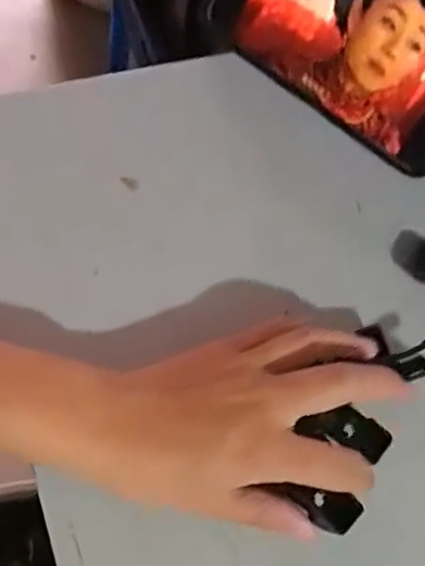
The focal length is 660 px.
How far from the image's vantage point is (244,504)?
0.965ft

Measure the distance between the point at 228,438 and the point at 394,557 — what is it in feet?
0.373

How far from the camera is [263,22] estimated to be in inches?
16.41

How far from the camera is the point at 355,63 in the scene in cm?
40.5

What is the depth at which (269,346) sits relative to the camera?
318 mm

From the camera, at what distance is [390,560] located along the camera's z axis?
0.323m

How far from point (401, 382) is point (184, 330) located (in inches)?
4.24

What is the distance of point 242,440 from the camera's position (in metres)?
0.287

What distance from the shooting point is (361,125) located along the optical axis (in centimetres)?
41.8

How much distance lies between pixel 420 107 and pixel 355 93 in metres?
0.037

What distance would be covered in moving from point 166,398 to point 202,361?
0.029 m

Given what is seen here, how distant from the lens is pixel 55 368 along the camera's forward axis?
287 mm

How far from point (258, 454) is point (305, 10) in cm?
25.6

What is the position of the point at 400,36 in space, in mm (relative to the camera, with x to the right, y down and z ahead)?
(97, -126, 388)

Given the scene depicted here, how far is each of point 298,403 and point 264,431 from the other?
20mm

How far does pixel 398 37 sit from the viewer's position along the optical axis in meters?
0.389

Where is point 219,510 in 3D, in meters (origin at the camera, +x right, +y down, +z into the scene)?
(0.003, 0.105, 0.294)

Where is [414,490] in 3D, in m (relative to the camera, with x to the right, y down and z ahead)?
(0.102, 0.107, 0.337)
